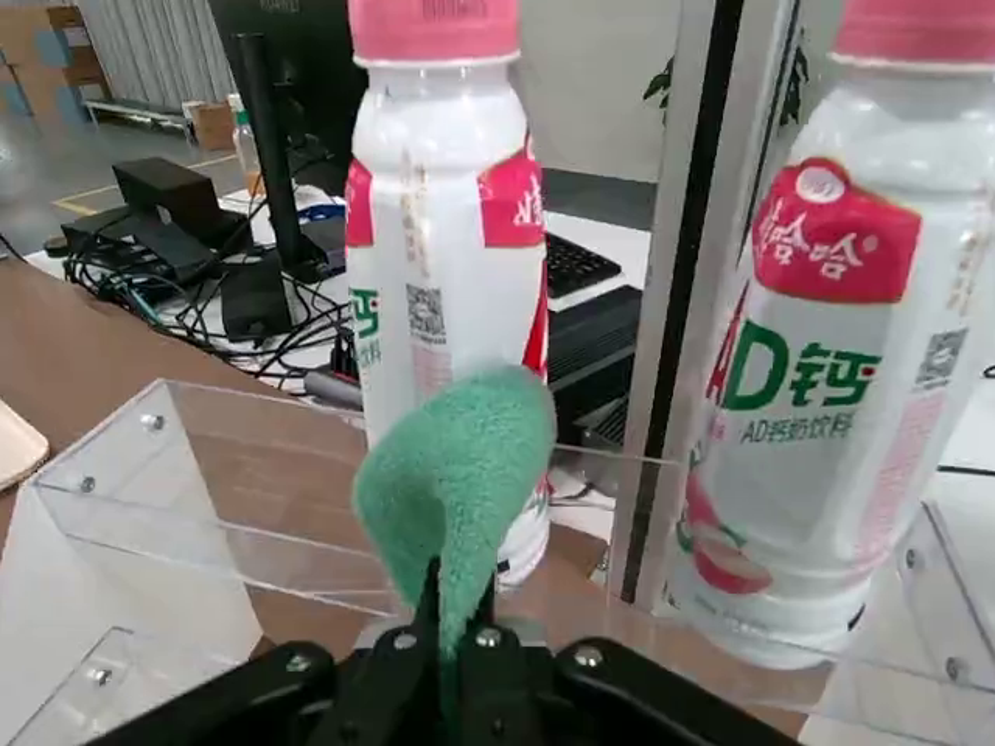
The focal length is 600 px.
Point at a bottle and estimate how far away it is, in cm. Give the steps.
Pixel: (443, 193)
Endpoints: (347, 222), (543, 216)
Apparent span = sqrt((543 - 347)^2 + (222 - 216)^2) = 196 px
Physical span ≈ 5.1 cm
Depth = focal length * physical span / apparent span = 600 * 5.1 / 196 = 15.6 cm
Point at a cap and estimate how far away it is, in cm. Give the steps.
Pixel: (392, 30)
Endpoints: (352, 31), (516, 31)
Apparent span = 516 - 352 = 164 px
Physical span ≈ 3.7 cm
Depth = focal length * physical span / apparent span = 600 * 3.7 / 164 = 13.5 cm
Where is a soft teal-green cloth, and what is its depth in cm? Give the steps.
Pixel: (443, 485)
Endpoints: (395, 585), (503, 367)
Apparent span = sqrt((503 - 395)^2 + (585 - 367)^2) = 243 px
Physical span ≈ 6.4 cm
Depth = focal length * physical span / apparent span = 600 * 6.4 / 243 = 15.8 cm
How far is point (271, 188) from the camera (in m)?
0.90
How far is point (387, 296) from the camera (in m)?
0.16
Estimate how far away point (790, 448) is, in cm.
15.5
